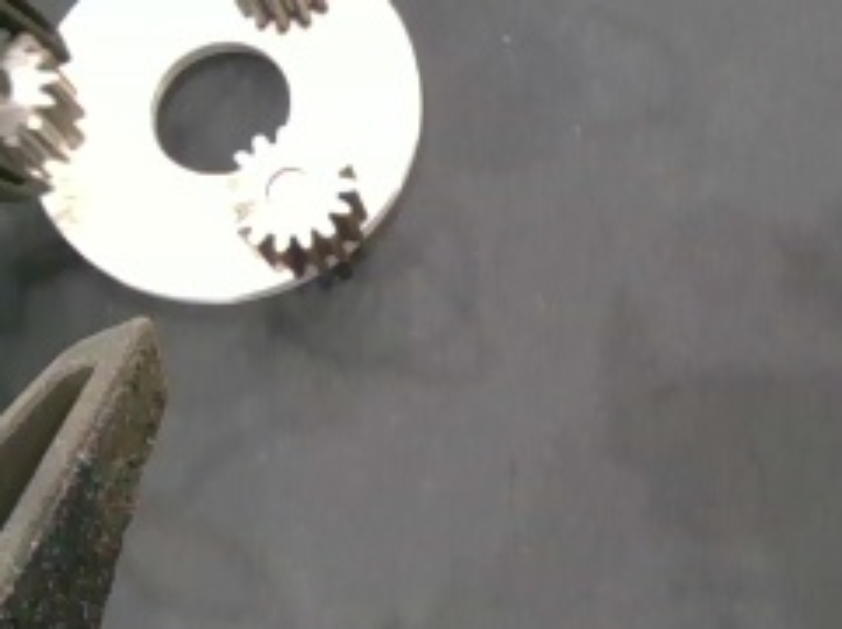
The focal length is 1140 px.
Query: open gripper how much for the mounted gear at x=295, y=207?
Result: 4 cm wide.
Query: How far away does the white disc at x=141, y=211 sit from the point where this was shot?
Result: That's 38 cm.
